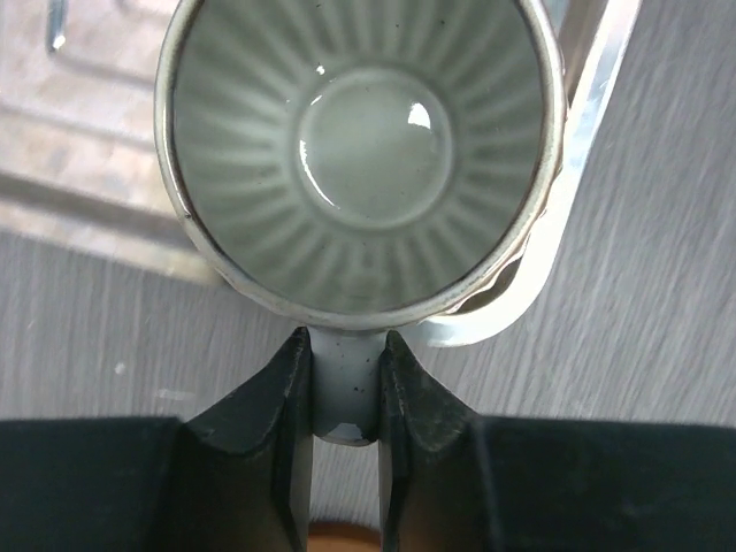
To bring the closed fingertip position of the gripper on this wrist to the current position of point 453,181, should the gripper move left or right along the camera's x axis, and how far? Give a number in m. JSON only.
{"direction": "right", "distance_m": 0.030}

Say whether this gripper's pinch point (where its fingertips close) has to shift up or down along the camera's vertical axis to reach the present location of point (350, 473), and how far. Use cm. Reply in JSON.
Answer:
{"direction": "down", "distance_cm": 6.2}

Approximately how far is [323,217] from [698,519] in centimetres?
11.6

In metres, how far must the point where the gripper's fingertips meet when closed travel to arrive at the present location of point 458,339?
0.049

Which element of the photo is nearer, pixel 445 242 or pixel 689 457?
pixel 689 457

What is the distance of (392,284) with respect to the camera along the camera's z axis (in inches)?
4.79

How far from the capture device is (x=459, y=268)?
113 millimetres

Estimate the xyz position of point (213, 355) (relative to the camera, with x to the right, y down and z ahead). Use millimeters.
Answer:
(-62, 32, 197)

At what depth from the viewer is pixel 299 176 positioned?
13.8 centimetres

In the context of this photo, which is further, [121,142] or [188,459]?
[121,142]

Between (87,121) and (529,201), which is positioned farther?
(87,121)

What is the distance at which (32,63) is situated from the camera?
0.177 m

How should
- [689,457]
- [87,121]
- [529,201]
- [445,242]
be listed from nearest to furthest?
[689,457]
[529,201]
[445,242]
[87,121]

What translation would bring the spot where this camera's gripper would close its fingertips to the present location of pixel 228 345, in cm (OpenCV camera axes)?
(-4.8, 0.9, 4.6)

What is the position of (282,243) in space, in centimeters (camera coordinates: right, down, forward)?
(-2.2, -0.8, 12.7)

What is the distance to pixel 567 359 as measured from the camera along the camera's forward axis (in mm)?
188

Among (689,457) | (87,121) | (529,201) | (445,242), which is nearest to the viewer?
(689,457)

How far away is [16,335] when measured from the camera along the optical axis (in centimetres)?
20.0

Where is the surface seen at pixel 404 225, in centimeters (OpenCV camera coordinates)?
(1.0, -1.4, 13.6)

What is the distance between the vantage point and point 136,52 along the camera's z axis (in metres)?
0.174

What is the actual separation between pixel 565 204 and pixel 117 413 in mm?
193

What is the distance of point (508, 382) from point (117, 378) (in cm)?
15.8

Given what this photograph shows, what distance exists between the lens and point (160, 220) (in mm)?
185

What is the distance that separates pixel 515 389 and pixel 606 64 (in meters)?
0.117

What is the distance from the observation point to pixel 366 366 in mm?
120

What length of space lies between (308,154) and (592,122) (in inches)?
3.72

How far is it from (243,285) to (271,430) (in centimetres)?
4.6
